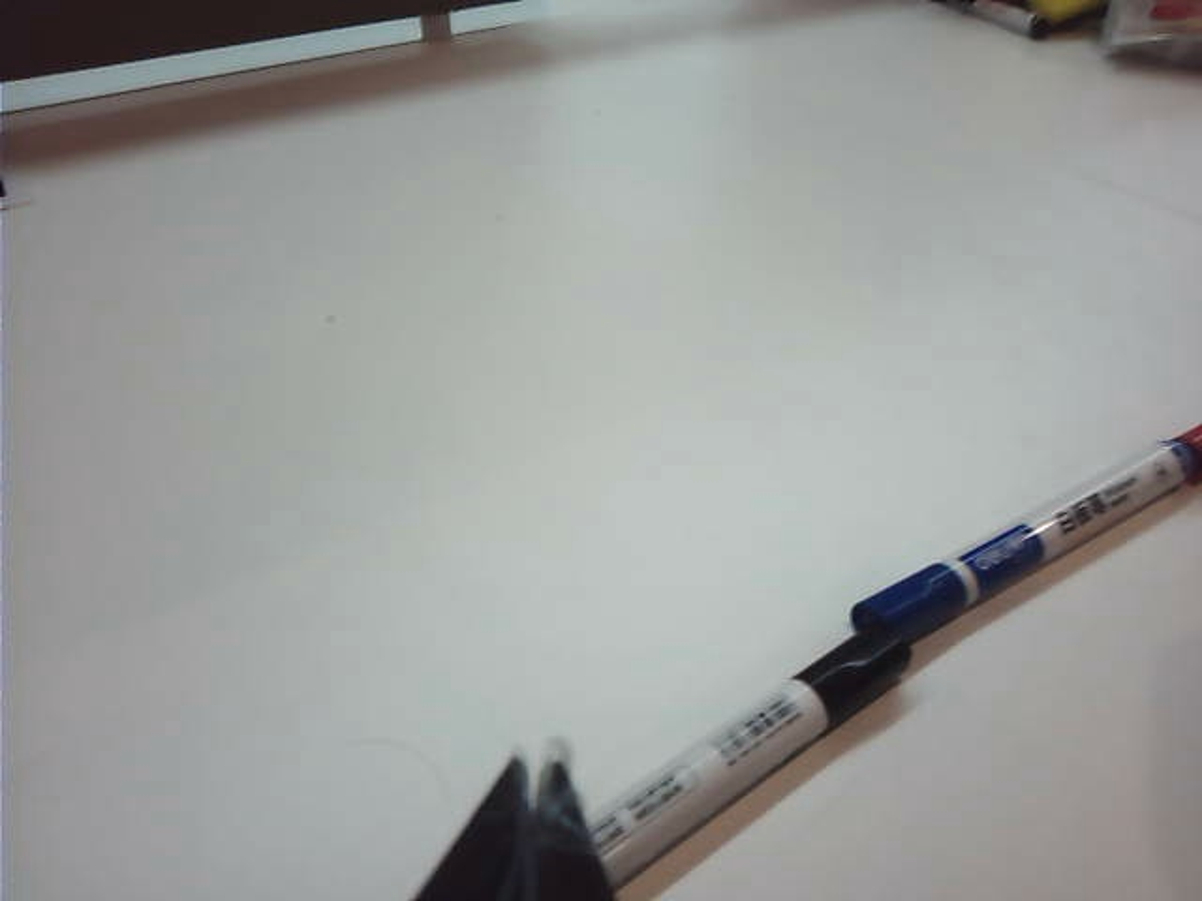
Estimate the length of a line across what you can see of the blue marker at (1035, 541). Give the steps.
Real span ≈ 1.4 cm
Endpoints: (1024, 519), (1046, 562)
Span in the image = sqrt((1046 - 1024)^2 + (562 - 519)^2) = 48 px
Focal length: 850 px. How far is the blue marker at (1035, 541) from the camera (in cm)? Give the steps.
Distance = focal length * real span / span in the image = 850 * 1.4 / 48 = 24.8 cm
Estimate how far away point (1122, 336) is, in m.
0.360
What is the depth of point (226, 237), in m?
0.422
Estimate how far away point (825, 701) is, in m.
0.214
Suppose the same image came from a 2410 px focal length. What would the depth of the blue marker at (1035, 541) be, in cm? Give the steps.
Distance = focal length * real span / span in the image = 2410 * 1.4 / 48 = 70.3 cm
